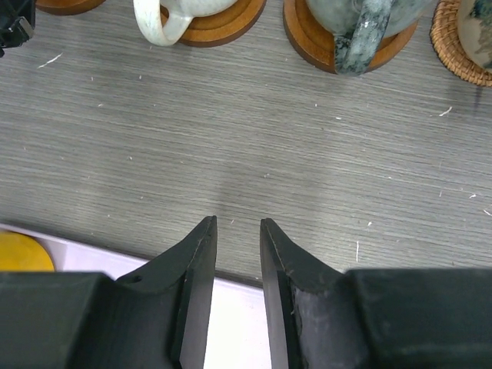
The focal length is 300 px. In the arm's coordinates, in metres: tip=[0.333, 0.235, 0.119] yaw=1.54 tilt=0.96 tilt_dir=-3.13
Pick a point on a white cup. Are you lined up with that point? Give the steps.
White cup: at (170, 34)
Going straight down, the gripper lands at: (246, 219)
Error right in the image ≈ -0.054 m
Error up in the image ≈ 0.136 m
Image right, in the arm's axes = (cos(yaw), sin(yaw)) = (cos(1.54), sin(1.54)) = (0.031, 1.000)
Image up, in the arm's axes = (-sin(yaw), cos(yaw)) = (-1.000, 0.031)
Move = error right × image right + error up × image up = -0.054 × (0.031, 1.000) + 0.136 × (-1.000, 0.031) = (-0.138, -0.050) m
Goal = tip + move = (0.333, 0.235) + (-0.138, -0.050) = (0.195, 0.185) m
Distance to move = √((-0.138)² + (-0.050)²) = 0.147 m
Lined up (within 0.02 m)? 0.147 ≥ 0.02, so no
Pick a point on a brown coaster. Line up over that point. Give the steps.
Brown coaster: at (451, 54)
Going straight down, the gripper lands at: (246, 219)
Error right in the image ≈ 0.167 m
Error up in the image ≈ 0.133 m
Image right, in the arm's axes = (cos(yaw), sin(yaw)) = (cos(1.54), sin(1.54)) = (0.031, 1.000)
Image up, in the arm's axes = (-sin(yaw), cos(yaw)) = (-1.000, 0.031)
Move = error right × image right + error up × image up = 0.167 × (0.031, 1.000) + 0.133 × (-1.000, 0.031) = (-0.128, 0.171) m
Goal = tip + move = (0.333, 0.235) + (-0.128, 0.171) = (0.205, 0.406) m
Distance to move = √((-0.128)² + 0.171²) = 0.214 m
Lined up before the move (within 0.02 m)? 0.214 ≥ 0.02, so no
